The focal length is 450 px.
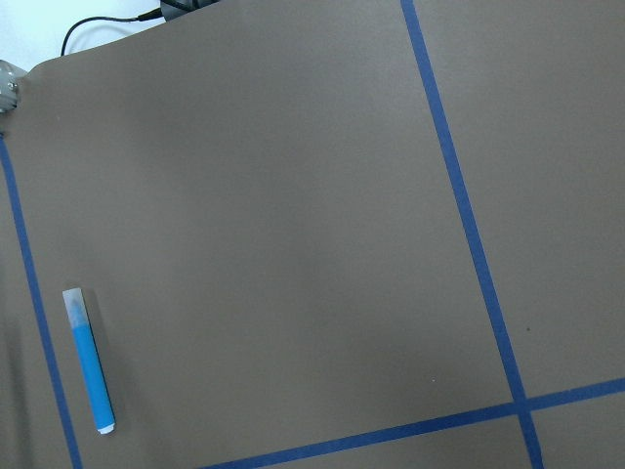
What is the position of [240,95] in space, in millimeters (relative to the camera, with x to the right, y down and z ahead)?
(-64, -123, 403)

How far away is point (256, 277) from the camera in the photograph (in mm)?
396

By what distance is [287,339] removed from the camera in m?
0.390

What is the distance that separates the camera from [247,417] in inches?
15.48

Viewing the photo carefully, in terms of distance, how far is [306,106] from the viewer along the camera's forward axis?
393 millimetres

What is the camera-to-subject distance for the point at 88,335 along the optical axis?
41.0 cm

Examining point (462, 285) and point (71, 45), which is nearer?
point (462, 285)

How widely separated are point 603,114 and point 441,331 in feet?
0.701

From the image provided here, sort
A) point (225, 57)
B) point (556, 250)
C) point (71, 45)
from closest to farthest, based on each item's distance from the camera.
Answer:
point (556, 250)
point (225, 57)
point (71, 45)

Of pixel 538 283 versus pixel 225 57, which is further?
pixel 225 57

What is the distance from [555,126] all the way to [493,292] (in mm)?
142

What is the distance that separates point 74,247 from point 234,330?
17.4 cm

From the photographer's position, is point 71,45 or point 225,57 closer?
point 225,57

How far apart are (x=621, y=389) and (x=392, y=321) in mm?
181

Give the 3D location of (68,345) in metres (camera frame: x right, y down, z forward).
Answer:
(-0.229, 0.105, 0.422)

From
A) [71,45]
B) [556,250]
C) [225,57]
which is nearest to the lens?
[556,250]

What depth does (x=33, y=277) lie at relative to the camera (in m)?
0.430

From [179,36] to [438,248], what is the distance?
30.1 centimetres

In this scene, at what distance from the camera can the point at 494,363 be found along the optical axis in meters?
0.361

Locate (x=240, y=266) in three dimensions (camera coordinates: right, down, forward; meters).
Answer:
(-0.064, 0.029, 0.399)

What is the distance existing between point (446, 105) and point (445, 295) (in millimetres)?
158

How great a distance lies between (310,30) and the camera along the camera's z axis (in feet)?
1.294

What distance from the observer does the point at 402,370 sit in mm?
373
